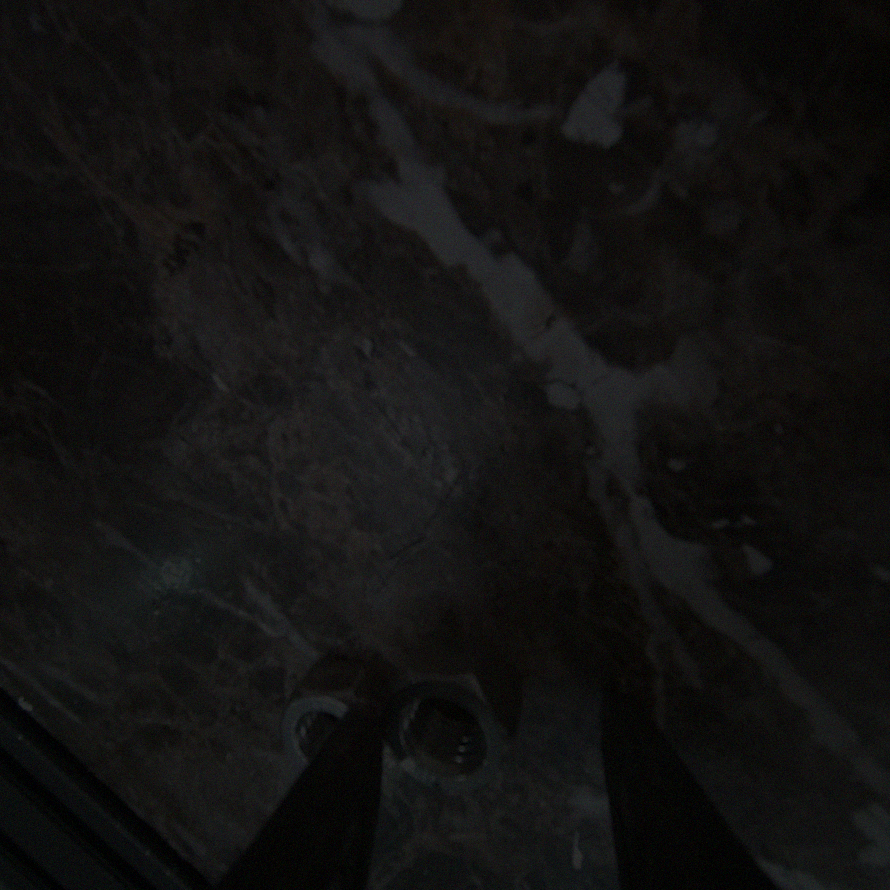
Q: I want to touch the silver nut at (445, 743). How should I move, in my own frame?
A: 0.9 cm to the left, 0.6 cm down, 0.2 cm forward
